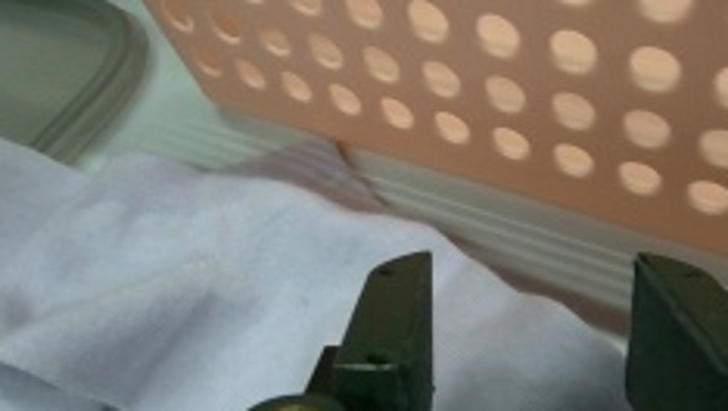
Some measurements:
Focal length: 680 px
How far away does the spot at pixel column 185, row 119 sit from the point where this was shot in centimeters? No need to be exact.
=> 22
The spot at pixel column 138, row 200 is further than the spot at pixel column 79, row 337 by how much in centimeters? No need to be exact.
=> 3
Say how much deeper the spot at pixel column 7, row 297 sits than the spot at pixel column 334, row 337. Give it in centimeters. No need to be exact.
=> 4
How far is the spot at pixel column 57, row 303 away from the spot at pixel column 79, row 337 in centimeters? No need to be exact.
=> 2
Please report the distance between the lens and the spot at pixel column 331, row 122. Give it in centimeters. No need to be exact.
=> 19
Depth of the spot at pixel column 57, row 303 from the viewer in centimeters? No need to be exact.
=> 17
